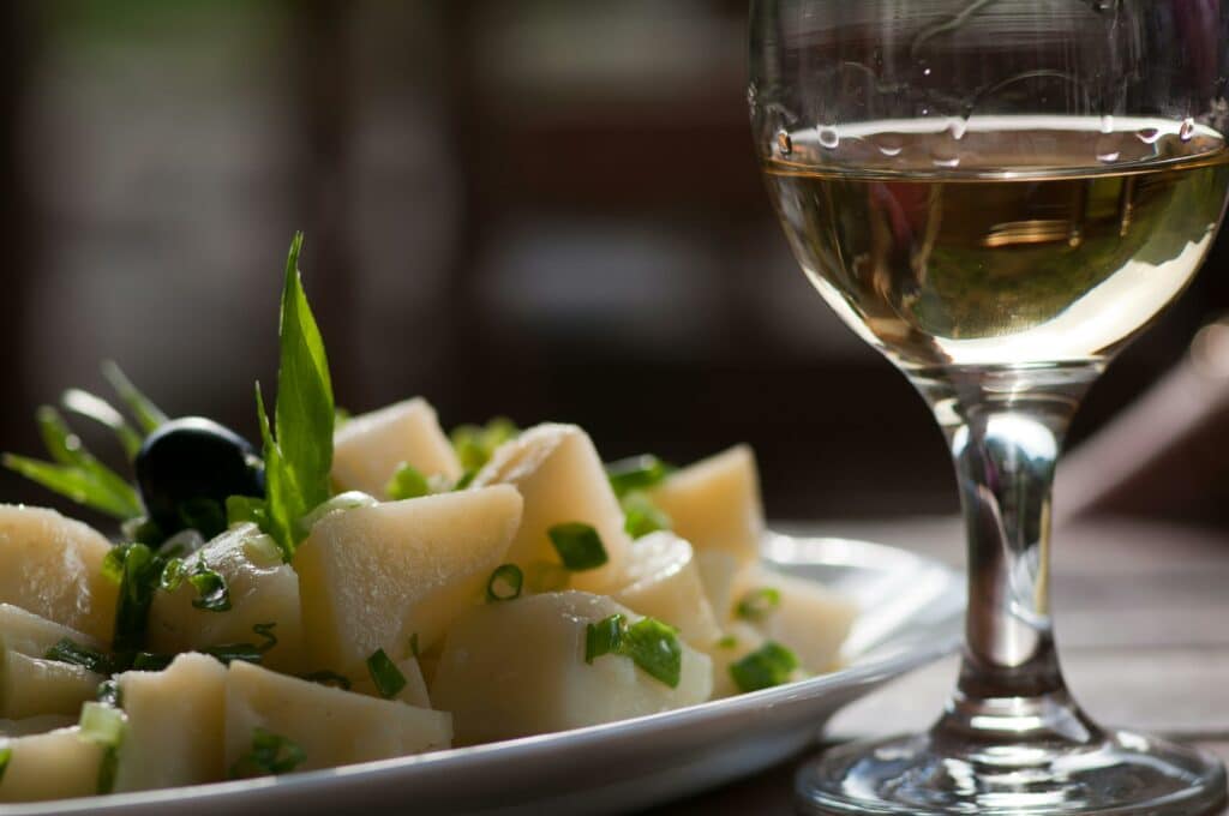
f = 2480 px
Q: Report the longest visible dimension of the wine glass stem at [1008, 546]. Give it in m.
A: 0.055 meters
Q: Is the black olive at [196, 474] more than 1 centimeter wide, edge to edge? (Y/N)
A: Y
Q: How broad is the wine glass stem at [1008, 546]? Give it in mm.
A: 12 millimeters
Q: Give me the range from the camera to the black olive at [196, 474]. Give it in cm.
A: 41.2 centimeters
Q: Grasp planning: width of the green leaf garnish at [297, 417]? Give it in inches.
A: 0.4 inches
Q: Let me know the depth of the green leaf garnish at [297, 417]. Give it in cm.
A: 36.3 centimeters
